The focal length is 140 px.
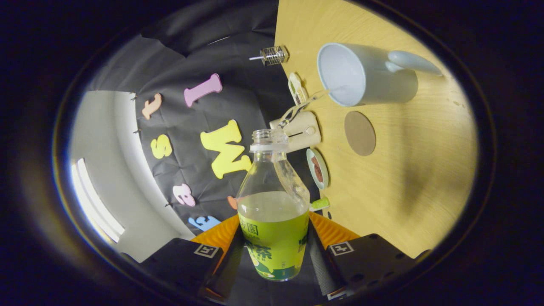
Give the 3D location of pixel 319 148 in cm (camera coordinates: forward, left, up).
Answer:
(56.5, -18.8, 3.5)

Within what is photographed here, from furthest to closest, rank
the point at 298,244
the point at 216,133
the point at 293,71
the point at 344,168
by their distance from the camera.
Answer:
the point at 216,133 > the point at 293,71 > the point at 344,168 > the point at 298,244

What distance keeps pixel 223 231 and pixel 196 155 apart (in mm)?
910

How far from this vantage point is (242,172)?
0.840 meters

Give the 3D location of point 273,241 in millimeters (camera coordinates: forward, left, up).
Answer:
(81, 1, -71)

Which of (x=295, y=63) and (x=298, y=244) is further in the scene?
(x=295, y=63)

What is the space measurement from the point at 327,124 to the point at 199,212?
127.1 cm

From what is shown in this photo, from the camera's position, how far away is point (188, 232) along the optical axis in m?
1.169

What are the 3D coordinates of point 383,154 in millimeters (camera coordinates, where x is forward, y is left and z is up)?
(203, -208, 4)

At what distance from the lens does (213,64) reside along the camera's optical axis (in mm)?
616

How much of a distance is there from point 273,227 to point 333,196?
1.904 ft

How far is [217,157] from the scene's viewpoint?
2.716 feet

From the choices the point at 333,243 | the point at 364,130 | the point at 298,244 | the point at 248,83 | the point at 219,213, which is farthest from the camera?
the point at 219,213

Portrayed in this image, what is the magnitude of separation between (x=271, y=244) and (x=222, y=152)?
0.805m

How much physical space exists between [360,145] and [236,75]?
2.474ft

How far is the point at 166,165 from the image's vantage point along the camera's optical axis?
88.7cm

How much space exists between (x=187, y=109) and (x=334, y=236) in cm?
101.8

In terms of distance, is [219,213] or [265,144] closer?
[265,144]

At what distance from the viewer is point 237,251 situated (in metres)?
0.076

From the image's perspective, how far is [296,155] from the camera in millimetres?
762

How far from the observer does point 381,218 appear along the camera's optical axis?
225mm

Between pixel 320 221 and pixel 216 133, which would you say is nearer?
pixel 320 221

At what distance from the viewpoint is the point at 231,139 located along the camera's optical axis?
2.552ft
